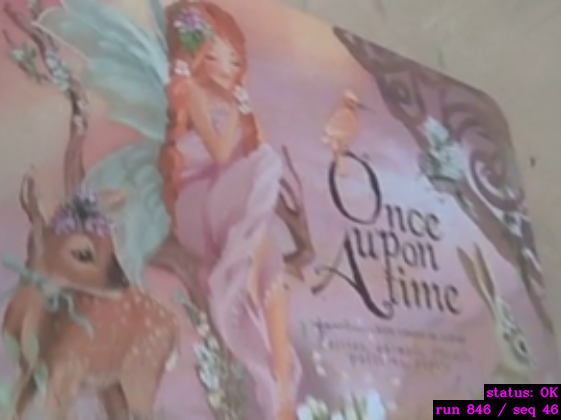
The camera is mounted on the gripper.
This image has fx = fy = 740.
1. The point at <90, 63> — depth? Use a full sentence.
In camera coordinates, the point at <90, 63> has a depth of 20.6cm.
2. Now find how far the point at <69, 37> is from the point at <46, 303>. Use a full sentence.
As the crow flies, the point at <46, 303> to the point at <69, 37> is 7.7cm.
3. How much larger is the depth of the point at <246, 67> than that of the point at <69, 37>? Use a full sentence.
The offset in depth of the point at <246, 67> relative to the point at <69, 37> is 4.4cm.
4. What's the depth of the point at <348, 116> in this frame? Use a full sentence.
From where the picture was taken, the point at <348, 116> is about 27.7cm away.
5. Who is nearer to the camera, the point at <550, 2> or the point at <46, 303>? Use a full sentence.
Looking at the point at <550, 2> and the point at <46, 303>, the camera sits closer to the point at <46, 303>.
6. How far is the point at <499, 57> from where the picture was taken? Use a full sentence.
The point at <499, 57> has a depth from the camera of 56.3cm.
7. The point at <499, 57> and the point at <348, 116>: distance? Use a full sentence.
Taking depth into account, the point at <499, 57> and the point at <348, 116> are 32.8cm apart.
